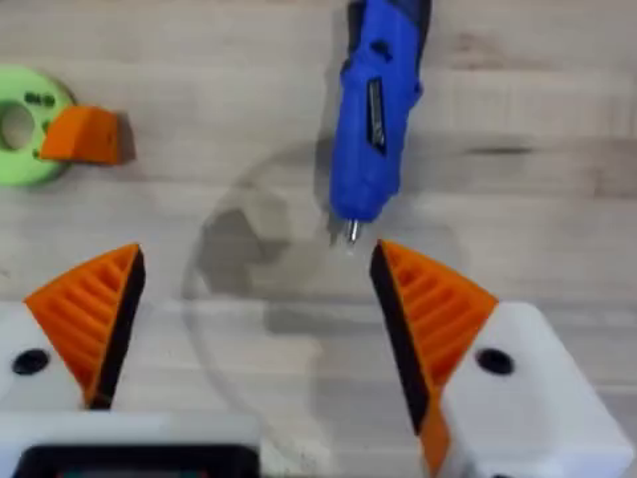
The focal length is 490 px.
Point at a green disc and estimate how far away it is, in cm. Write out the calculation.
Position in the image: (7, 86)
Edges: (3, 184), (18, 66)
Span in pixels = √((18 - 3)² + (184 - 66)²) = 119 px
Real span ≈ 8.5 cm
Depth = focal length × real span / span in pixels = 490 × 8.5 / 119 = 35.0 cm
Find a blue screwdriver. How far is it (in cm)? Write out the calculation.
Position in the image: (386, 21)
Edges: (340, 116), (406, 123)
Span in pixels = √((406 - 340)² + (123 - 116)²) = 66 px
Real span ≈ 4.3 cm
Depth = focal length × real span / span in pixels = 490 × 4.3 / 66 = 31.9 cm
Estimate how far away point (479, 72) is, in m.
0.349
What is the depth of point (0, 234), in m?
0.378
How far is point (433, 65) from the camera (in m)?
0.350
